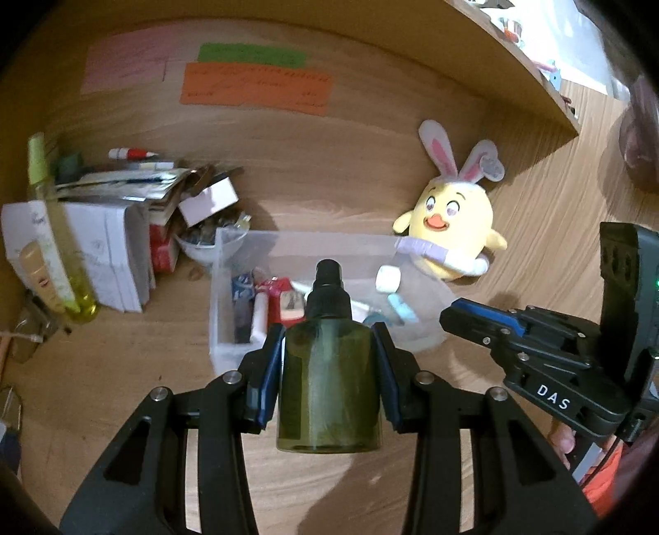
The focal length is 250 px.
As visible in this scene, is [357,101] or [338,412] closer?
[338,412]

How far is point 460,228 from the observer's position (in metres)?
0.35

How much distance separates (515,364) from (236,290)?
0.28 meters

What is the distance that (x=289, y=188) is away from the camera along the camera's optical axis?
0.38 meters

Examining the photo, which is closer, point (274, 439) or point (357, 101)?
point (274, 439)

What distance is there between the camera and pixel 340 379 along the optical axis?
83 mm

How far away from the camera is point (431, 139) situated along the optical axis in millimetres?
372

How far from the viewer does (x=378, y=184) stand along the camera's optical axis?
1.395 feet

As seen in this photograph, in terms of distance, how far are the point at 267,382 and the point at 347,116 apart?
0.37 m

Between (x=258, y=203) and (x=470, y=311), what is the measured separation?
33.4 cm

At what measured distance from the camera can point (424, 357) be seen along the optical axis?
11.14 inches

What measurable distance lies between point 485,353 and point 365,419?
323 millimetres

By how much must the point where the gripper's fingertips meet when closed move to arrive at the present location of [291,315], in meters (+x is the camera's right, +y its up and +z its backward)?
(-0.038, -0.015, -0.123)

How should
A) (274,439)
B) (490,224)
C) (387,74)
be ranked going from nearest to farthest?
(274,439), (387,74), (490,224)

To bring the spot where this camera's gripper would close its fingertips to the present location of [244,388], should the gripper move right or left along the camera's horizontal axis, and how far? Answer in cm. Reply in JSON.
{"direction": "left", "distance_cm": 2.8}

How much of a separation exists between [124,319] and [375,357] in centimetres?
28.6

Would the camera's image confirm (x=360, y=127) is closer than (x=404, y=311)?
No

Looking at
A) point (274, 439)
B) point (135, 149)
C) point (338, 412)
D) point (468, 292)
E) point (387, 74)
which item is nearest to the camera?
point (338, 412)

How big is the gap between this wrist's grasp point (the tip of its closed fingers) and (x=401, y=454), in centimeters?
16.3

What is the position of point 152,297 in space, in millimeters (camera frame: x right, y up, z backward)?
(-219, -39, -258)

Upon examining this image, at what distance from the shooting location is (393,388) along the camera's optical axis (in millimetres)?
75

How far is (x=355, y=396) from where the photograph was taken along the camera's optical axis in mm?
81

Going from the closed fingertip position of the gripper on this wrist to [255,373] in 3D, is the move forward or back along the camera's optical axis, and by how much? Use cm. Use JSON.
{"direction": "back", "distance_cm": 4.8}

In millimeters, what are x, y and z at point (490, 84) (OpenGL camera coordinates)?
(257, 289, -259)

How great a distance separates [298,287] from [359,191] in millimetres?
211

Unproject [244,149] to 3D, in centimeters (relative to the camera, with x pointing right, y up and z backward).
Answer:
(-12.0, 16.8, -32.1)

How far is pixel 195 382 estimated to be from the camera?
7.76 inches
